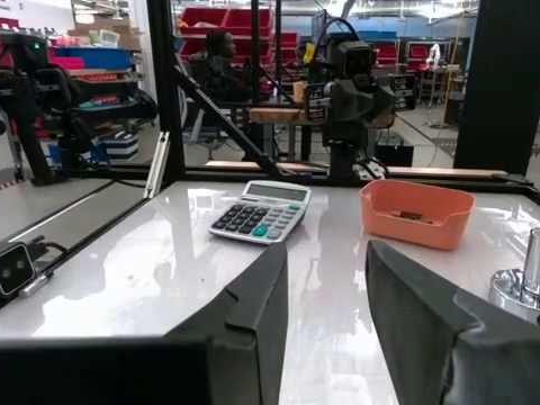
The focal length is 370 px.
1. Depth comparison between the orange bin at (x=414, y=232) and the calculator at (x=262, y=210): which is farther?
the calculator
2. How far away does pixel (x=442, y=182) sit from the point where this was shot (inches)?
29.4 in
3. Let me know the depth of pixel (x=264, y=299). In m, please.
0.070 m
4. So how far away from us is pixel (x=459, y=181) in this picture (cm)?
74.6 cm
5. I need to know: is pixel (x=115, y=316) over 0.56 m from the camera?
no
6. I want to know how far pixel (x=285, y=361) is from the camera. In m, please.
0.317 m
